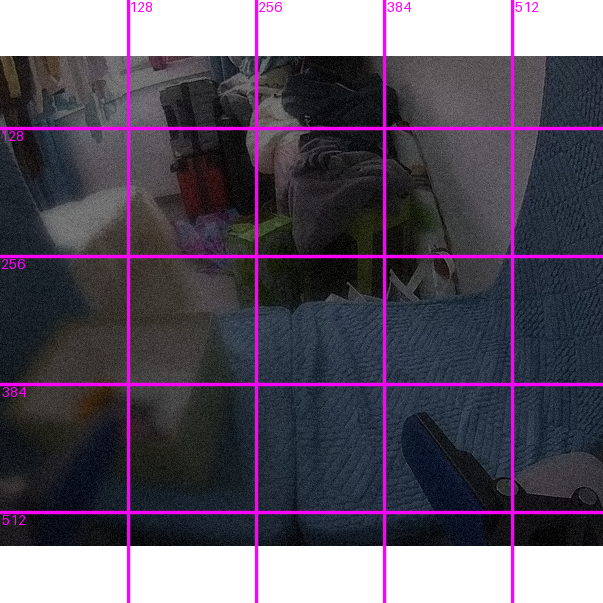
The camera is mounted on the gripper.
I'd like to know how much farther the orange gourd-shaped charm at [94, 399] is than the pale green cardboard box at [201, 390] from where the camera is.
approximately 0.074 m

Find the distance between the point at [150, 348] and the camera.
approximately 0.423 m

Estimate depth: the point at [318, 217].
approximately 0.820 m

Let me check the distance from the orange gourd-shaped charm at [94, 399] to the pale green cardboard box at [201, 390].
approximately 0.206 m

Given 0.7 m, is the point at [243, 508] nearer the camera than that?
yes

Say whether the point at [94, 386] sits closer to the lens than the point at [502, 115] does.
yes

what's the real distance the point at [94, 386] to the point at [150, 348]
approximately 0.128 m

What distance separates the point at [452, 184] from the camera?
approximately 0.815 m

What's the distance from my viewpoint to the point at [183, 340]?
approximately 0.409 m

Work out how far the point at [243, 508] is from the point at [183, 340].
approximately 0.222 m

